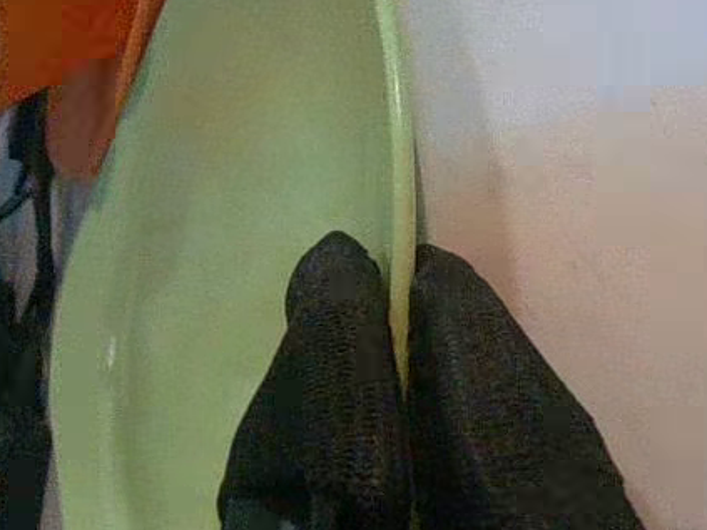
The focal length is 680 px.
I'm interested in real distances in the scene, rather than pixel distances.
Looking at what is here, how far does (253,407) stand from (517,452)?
27 mm

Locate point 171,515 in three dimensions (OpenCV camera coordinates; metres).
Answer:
(-0.049, 0.067, 0.185)

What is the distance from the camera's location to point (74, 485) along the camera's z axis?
0.711 feet

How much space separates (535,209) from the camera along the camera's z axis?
9.5 centimetres

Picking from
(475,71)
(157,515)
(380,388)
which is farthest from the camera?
(157,515)

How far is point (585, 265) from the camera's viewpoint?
88 mm

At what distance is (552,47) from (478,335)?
47 millimetres

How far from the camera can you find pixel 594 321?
8.5 centimetres

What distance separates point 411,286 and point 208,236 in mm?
96

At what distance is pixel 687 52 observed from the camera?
0.081 metres

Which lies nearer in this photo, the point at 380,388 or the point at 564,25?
the point at 380,388

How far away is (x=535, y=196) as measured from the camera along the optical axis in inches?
3.76

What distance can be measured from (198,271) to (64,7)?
0.416 ft

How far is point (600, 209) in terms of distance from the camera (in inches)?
3.44

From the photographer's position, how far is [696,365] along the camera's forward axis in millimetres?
76

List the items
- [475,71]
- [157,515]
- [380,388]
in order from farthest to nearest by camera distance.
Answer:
[157,515]
[475,71]
[380,388]

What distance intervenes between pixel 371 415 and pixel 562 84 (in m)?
0.057

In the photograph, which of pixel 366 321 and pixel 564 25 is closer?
pixel 366 321

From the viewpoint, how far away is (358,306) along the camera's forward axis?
0.078m

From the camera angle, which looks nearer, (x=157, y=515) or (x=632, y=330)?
(x=632, y=330)

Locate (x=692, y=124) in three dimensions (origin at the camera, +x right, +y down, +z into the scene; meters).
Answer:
(0.040, -0.017, 0.080)

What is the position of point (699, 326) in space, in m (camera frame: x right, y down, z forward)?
(0.038, 0.007, 0.076)
